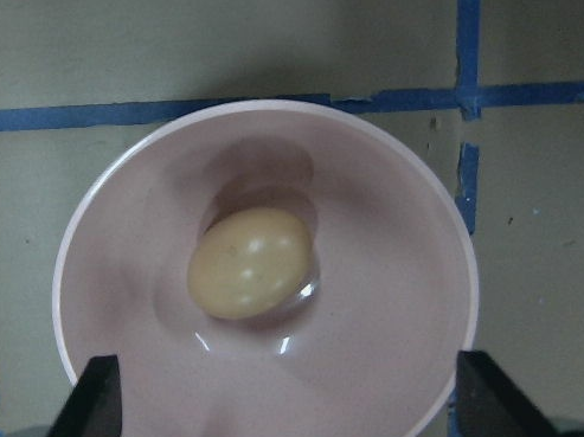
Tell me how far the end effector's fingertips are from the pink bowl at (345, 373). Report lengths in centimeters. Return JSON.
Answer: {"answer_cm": 8.0}
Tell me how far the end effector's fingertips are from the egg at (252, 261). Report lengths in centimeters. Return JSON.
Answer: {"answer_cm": 6.5}
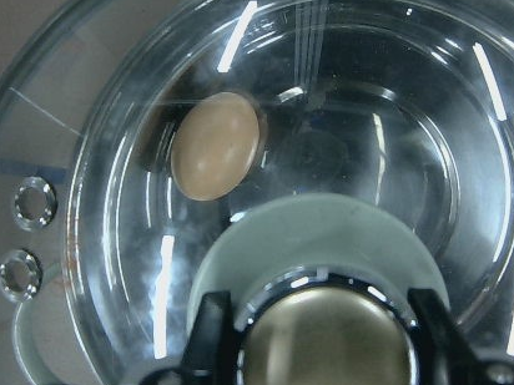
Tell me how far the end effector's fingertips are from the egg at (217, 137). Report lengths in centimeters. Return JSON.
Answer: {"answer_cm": 13.1}
